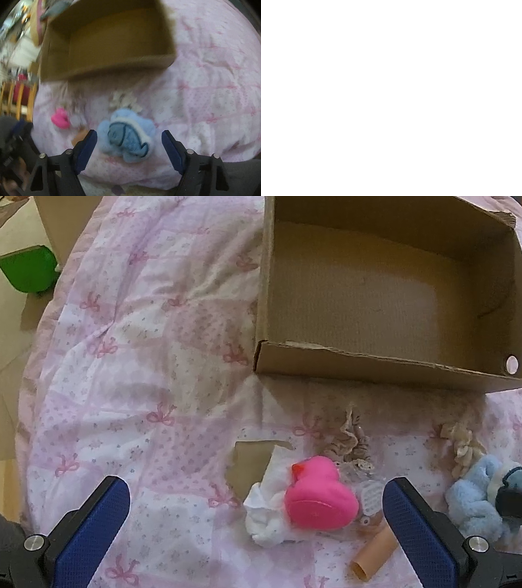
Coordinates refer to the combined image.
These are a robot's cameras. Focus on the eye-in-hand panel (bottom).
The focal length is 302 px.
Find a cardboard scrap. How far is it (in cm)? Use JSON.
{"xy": [250, 466], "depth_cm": 21.4}
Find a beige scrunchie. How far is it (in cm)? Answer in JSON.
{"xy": [463, 443], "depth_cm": 21.5}
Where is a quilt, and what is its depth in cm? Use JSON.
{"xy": [142, 360], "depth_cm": 25.5}
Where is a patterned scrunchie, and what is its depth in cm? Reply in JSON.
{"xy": [351, 439], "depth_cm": 22.9}
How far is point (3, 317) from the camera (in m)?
0.885
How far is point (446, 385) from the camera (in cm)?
25.2
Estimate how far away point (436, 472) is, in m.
0.229
